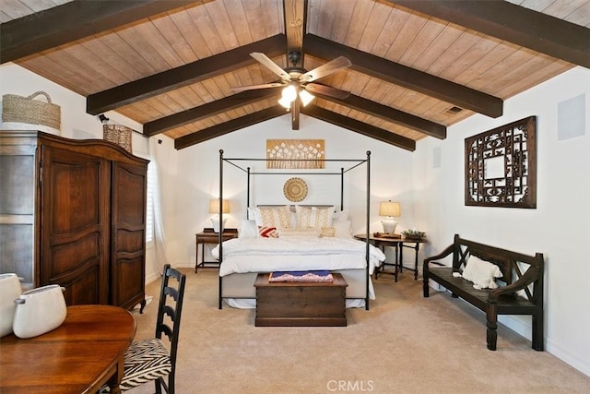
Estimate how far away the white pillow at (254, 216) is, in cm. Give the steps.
Edge pixels: (254, 207), (257, 225)
Real span ≈ 33.1 cm
Span in pixels = √((257 − 254)² + (225 − 207)²) = 18 px
Focal length ≈ 310 px
Distance = focal length × real span / span in pixels = 310 × 33.1 / 18 = 570.1 cm
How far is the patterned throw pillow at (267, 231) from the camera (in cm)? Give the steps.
Edge pixels: (259, 232), (278, 232)
Real span ≈ 31.2 cm
Span in pixels = 278 − 259 = 19 px
Distance = focal length × real span / span in pixels = 310 × 31.2 / 19 = 509.1 cm
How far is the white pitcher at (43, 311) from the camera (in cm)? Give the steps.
Edge pixels: (15, 311), (67, 311)
Real span ≈ 23.2 cm
Span in pixels = 67 − 15 = 52 px
Distance = focal length × real span / span in pixels = 310 × 23.2 / 52 = 138.3 cm
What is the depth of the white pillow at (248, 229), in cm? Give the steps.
Edge pixels: (239, 229), (258, 229)
Real span ≈ 32.1 cm
Span in pixels = 258 − 239 = 19 px
Distance = focal length × real span / span in pixels = 310 × 32.1 / 19 = 523.7 cm
